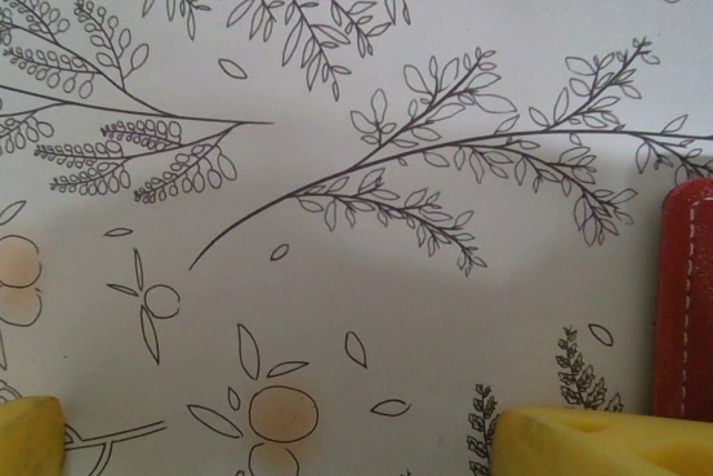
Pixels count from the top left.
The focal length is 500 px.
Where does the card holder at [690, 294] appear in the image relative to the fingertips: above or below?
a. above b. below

a. above

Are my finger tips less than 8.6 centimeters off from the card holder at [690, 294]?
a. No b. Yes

b. Yes

